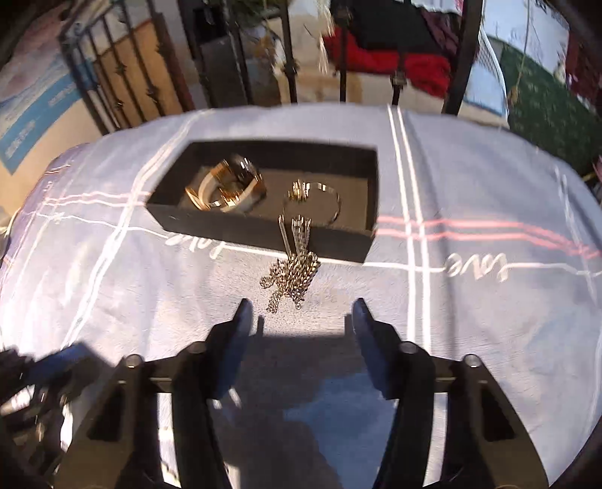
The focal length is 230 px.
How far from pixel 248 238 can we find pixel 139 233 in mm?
133

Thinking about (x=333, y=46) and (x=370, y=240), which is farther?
(x=333, y=46)

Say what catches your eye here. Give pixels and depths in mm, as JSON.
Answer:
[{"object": "plaid bedspread", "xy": [470, 320], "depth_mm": 134}, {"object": "black jewelry tray", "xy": [260, 231], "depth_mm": 169}, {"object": "gold watch", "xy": [226, 186], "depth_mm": 224}]

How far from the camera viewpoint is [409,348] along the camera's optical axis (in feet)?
0.251

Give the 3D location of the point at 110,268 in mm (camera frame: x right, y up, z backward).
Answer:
(-203, -27, -185)

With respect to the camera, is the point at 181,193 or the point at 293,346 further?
the point at 181,193

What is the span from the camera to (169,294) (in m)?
0.171

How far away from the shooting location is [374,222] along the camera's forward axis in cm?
14.6

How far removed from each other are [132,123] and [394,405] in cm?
103.1

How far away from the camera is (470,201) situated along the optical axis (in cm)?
18.5

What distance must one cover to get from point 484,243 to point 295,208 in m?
0.180

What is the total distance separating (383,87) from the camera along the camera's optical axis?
2.353 ft

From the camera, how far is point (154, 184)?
0.237 meters

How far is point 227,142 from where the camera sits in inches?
8.35

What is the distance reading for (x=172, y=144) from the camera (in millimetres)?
278

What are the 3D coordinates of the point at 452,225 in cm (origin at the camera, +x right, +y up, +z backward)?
(13.7, 1.6, -17.7)

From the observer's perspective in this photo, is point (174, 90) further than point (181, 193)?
Yes

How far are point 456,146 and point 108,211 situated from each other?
18.02 inches
